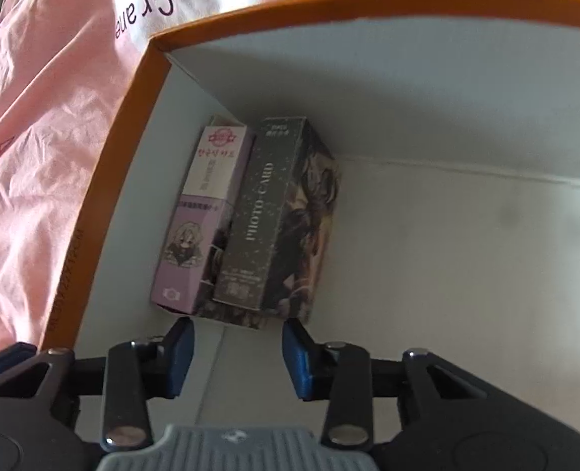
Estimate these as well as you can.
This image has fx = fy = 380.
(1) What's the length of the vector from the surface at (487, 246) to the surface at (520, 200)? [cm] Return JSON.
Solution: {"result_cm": 3.1}
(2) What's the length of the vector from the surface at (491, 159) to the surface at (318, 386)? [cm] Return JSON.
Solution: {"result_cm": 14.8}
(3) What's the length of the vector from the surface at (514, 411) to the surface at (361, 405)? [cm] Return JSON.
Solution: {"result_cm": 3.3}
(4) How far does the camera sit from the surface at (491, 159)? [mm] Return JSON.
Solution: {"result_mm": 171}
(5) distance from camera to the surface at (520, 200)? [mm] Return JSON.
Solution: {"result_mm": 168}
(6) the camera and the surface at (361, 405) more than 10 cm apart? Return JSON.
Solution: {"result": false}
